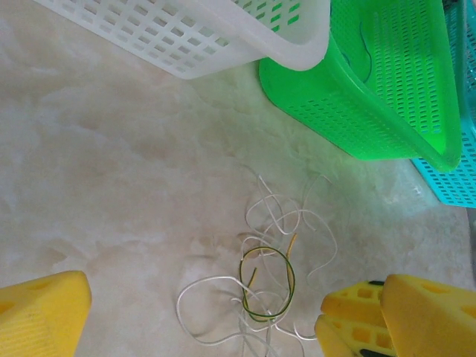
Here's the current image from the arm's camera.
For a grab at the centre of this view, which way would the grab be too far relative to the green basket at (370, 109), right or left?
Options: right | left
left
If you covered the right half of this photo with your hand, would most of the green basket at (370, 109) still be visible?
Options: no | yes
no
